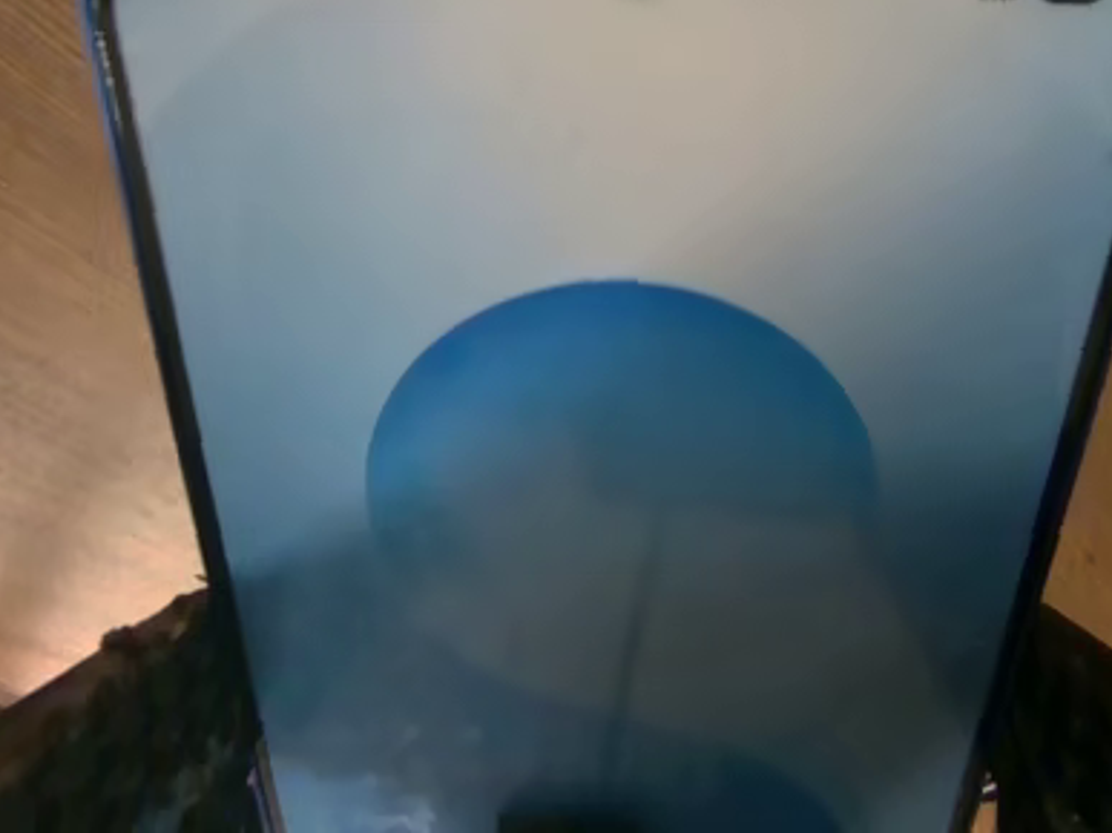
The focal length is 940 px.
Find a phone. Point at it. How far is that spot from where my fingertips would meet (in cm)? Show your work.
Where the fingertips would meet: at (630, 648), depth ≈ 9.5 cm
Phone: at (639, 231), depth ≈ 6.8 cm
Ahead = object depth - fingertip depth = 6.8 - 9.5 = -2.7 cm
Right of the fingertips ≈ 0.1 cm
Down from the fingertips ≈ -4.0 cm
Distance = √(ahead² + right² + down²) = √((-2.7)² + 0.1² + (-4.0)²) = 4.8 cm
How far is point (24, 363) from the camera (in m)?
0.23
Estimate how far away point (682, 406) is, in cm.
7.5
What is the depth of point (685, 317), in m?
0.07
